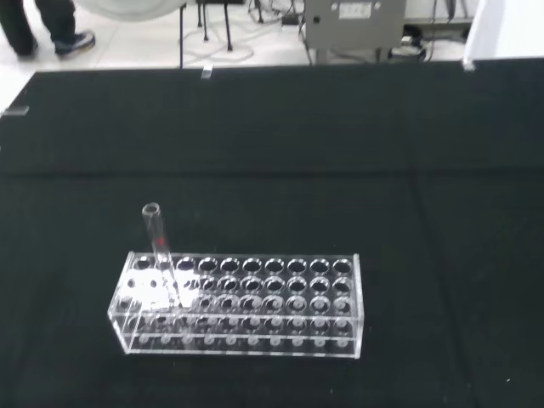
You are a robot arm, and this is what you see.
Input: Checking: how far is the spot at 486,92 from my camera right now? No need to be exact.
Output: Depth: 91 centimeters.
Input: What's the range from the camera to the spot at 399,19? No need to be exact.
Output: About 226 centimeters.
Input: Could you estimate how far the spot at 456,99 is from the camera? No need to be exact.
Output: It's roughly 90 centimeters from the lens.
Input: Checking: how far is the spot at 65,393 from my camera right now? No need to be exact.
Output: I'd estimate 53 centimeters.
